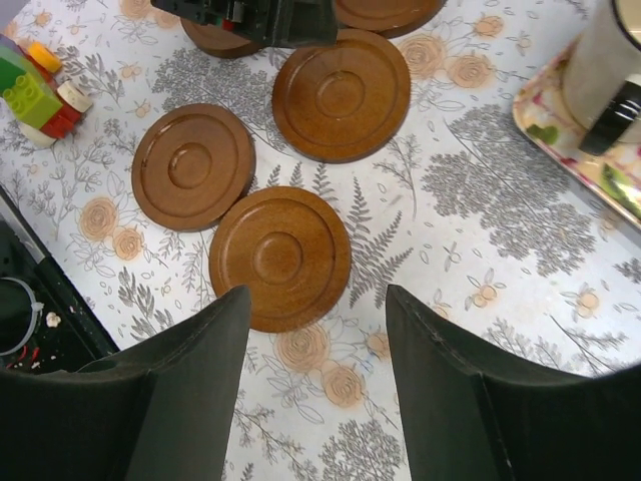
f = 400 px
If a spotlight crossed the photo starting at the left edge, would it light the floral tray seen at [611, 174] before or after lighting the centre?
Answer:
after
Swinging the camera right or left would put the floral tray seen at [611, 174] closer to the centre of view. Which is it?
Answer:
right
